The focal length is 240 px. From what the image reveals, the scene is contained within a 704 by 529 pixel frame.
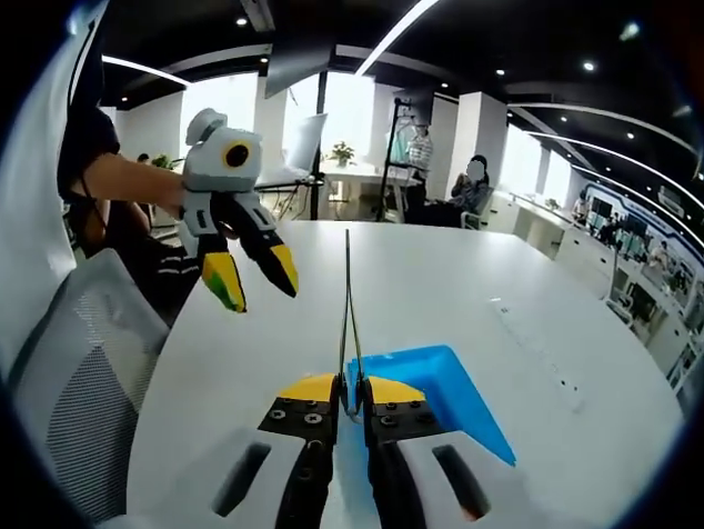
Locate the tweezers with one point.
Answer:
(349,300)

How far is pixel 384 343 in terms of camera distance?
309mm

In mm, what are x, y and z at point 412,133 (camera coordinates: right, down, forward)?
(497, -1083, 1682)

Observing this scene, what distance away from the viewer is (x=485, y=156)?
3.304 meters

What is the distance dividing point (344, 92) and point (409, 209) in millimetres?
2688

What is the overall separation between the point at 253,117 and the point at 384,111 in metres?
2.336

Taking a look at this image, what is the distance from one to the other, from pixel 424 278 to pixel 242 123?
172.92 inches

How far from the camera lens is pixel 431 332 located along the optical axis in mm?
335

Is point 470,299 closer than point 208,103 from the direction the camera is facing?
Yes

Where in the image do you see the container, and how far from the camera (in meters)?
(441, 400), 0.224 meters

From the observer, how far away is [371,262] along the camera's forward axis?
521 millimetres

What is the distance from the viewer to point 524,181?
3.782 m

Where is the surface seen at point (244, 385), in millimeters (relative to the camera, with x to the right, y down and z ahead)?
(-123, 137, 222)

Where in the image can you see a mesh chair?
(74, 378)

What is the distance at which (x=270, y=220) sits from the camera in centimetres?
22.4

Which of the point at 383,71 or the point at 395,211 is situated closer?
the point at 395,211

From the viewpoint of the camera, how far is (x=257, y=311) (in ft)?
1.109

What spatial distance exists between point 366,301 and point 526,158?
17.835ft

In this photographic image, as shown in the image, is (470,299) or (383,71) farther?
(383,71)

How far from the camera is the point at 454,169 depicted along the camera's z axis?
3.763 meters
